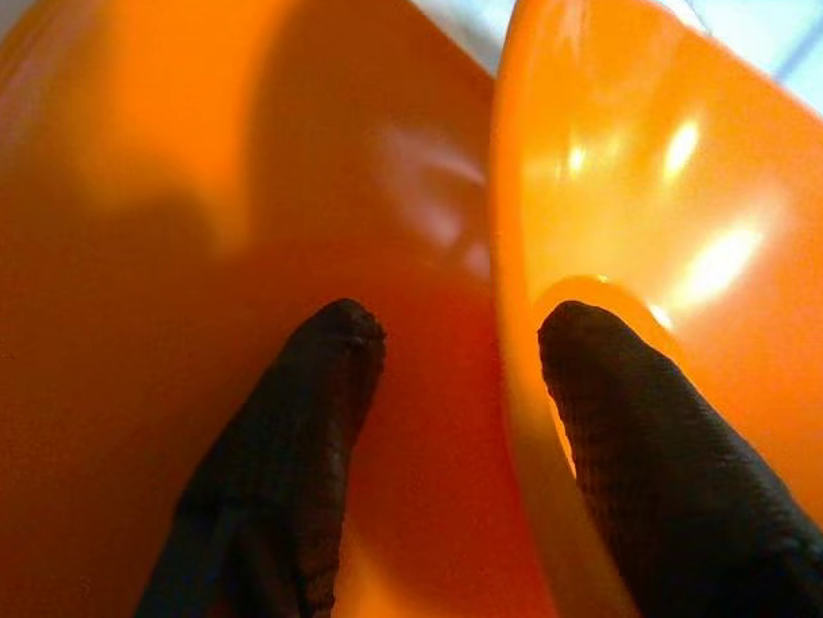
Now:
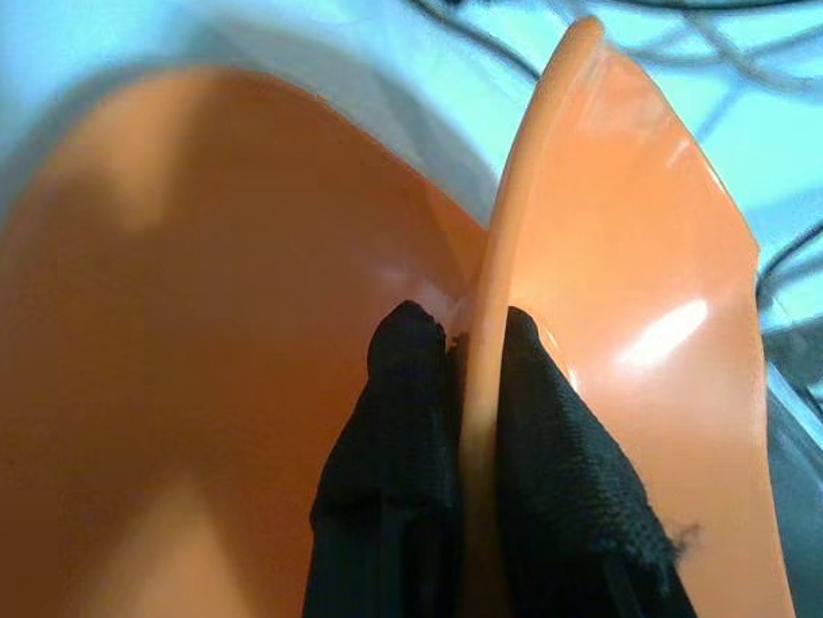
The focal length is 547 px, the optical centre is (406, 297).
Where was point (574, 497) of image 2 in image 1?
on the gripper
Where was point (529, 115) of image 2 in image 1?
moved
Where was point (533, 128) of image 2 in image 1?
moved
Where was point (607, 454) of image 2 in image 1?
on the gripper
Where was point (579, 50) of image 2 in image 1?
moved
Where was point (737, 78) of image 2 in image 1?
out of view
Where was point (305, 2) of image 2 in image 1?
out of view
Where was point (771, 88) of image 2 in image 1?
out of view
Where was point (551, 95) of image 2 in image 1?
moved
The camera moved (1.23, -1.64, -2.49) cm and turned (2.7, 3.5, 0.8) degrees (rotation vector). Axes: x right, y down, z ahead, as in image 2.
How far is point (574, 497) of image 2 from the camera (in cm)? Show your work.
Match in image 1: it moves with the camera, so can't triangulate
Depth ≈ 5.7 cm
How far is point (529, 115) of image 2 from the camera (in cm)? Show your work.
Match in image 1: it moved, so can't triangulate
Depth ≈ 7.7 cm
